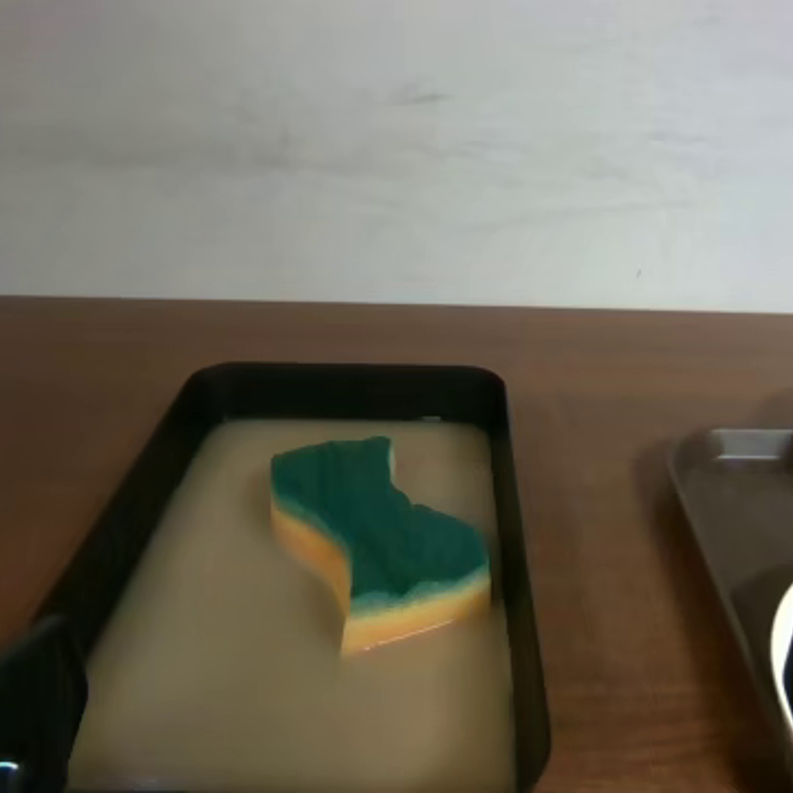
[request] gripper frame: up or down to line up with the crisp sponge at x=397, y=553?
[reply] down
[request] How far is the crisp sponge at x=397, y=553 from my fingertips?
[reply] 0.22 m
